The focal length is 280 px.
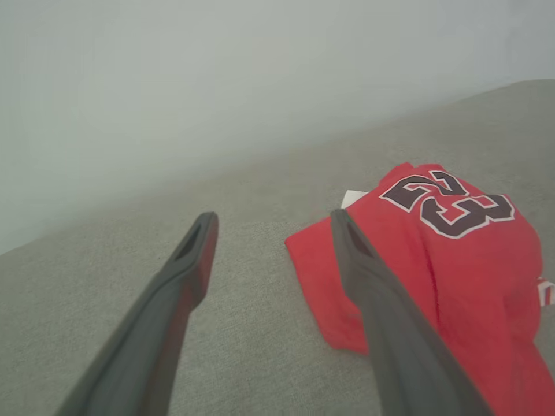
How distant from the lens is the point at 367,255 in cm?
8.1

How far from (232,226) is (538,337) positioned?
30.1cm

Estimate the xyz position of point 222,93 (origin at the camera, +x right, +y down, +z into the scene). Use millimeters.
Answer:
(-97, -200, 494)

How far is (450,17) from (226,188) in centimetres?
55.7

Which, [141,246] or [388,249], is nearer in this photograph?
[388,249]

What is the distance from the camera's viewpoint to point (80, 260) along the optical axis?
34.7cm

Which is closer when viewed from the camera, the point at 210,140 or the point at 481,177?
the point at 481,177

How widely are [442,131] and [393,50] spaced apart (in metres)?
0.24

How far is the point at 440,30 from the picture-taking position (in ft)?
1.76

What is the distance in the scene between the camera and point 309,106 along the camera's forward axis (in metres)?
0.56

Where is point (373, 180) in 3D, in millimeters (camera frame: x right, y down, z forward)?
(120, -35, 351)

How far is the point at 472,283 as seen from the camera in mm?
177

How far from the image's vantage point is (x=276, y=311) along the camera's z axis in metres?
0.26

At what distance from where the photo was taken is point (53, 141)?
463 mm

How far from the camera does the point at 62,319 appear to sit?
29.2 centimetres

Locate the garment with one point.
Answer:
(439, 271)

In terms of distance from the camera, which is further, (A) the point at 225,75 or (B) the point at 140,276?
(A) the point at 225,75

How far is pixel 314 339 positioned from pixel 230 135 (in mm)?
422
